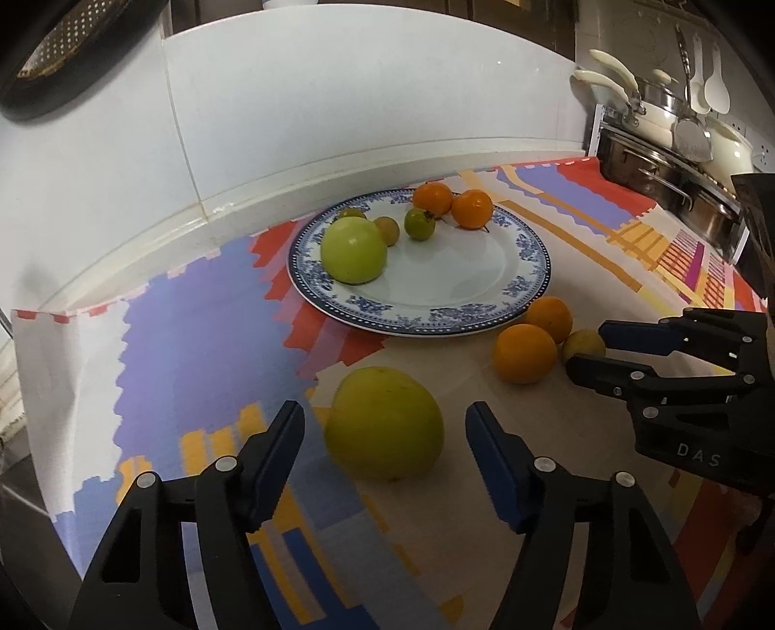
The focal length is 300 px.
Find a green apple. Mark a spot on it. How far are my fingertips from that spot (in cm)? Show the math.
Where the fingertips would meet: pixel (383, 407), depth ≈ 13.1 cm
Green apple: pixel (353, 249), depth ≈ 19.5 cm
Ahead = object depth - fingertip depth = 19.5 - 13.1 = 6.4 cm
Right of the fingertips ≈ -2.1 cm
Down from the fingertips ≈ -8.8 cm
Total distance = √(ahead² + right² + down²) = √(6.4² + (-2.1)² + (-8.8)²) = 11.1 cm
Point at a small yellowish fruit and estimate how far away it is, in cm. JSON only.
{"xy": [584, 345], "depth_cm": 14.3}
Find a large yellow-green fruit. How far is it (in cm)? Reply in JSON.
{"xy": [384, 428], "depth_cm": 9.8}
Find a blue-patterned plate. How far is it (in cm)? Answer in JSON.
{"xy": [484, 271], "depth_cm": 22.2}
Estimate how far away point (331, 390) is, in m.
0.160
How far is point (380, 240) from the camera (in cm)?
20.7
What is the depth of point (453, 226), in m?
0.272
